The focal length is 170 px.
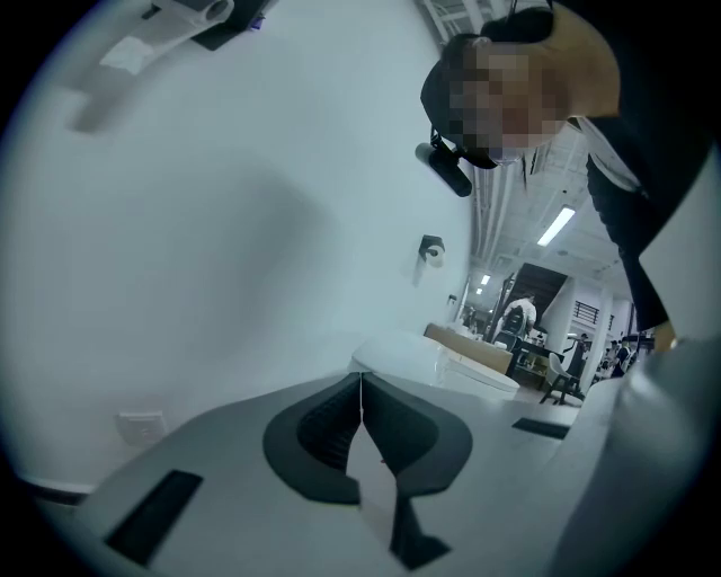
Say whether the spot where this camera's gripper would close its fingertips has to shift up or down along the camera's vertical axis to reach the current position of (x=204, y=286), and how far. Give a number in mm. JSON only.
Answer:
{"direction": "up", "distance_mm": 58}

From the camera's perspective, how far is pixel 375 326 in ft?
2.25

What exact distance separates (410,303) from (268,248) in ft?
2.73

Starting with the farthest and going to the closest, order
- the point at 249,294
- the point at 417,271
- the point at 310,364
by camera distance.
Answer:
the point at 417,271 > the point at 310,364 > the point at 249,294

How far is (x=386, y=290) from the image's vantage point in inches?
26.59

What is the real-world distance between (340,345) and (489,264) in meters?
4.97

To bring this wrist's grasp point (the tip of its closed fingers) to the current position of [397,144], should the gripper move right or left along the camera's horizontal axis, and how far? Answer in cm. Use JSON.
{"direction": "right", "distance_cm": 12.3}

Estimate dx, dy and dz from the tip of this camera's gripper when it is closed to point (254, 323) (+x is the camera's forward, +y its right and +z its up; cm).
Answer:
(18.5, -20.7, -1.3)

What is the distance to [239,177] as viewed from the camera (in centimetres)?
20.1

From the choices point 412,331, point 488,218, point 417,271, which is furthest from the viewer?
point 488,218

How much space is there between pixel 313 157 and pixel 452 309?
3332 mm

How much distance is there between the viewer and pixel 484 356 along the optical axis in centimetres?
119.2

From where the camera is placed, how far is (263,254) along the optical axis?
10.81 inches

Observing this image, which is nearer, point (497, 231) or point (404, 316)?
point (404, 316)

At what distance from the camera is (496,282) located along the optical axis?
172.06 inches

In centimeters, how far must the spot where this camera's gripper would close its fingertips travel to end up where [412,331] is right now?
116.2

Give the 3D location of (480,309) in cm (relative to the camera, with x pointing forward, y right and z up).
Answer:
(488.3, 402.5, -65.2)

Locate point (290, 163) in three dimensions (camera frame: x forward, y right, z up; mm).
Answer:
(253, -121, 225)

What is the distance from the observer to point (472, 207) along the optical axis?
2.15m

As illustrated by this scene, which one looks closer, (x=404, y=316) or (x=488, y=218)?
(x=404, y=316)

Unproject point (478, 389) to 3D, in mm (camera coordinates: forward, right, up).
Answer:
(862, 767, -638)

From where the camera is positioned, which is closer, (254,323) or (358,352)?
(254,323)

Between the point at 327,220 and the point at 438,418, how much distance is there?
38.0cm

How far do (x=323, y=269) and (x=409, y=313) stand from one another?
74.1 centimetres

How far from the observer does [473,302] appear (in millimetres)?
5090

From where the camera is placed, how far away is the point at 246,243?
24.6 cm

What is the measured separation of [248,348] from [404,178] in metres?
0.70
